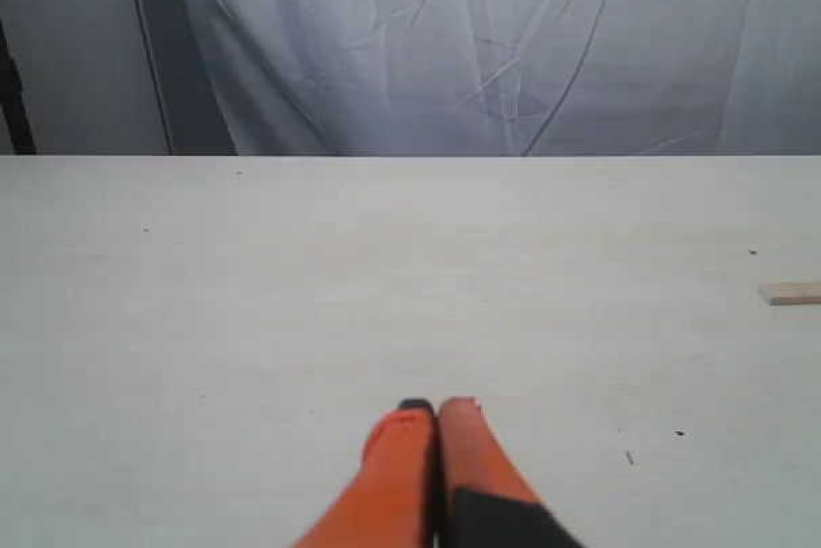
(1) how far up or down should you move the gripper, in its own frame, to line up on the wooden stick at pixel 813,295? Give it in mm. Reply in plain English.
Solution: For the arm to point straight at the wooden stick at pixel 813,295, its up/down shift in the gripper's frame is 110 millimetres down.
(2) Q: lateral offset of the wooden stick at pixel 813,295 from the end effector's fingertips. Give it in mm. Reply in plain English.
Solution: The TCP must translate sideways to align with the wooden stick at pixel 813,295, by 264 millimetres right.
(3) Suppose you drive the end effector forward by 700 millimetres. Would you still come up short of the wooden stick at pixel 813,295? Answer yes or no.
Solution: no
